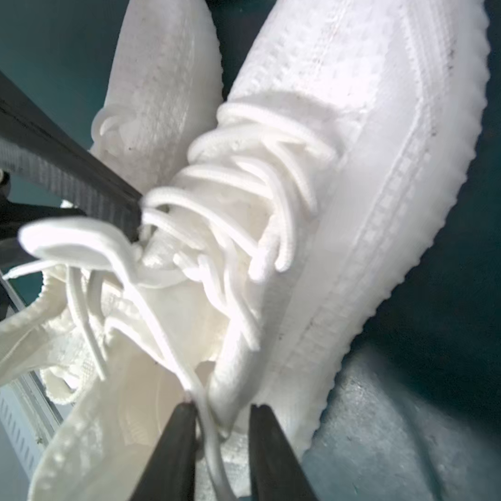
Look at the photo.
Are my finger tips less than 300 mm off from the shoe near column 164, row 91? (yes/no)
Answer: yes
